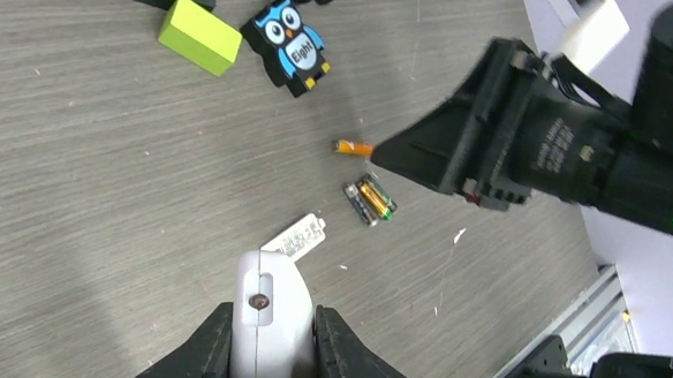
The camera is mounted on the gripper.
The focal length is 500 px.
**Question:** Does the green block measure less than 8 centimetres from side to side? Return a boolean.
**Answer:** True

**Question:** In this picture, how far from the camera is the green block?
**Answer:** Roughly 33.5 centimetres

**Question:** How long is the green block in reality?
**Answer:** Roughly 5.2 centimetres

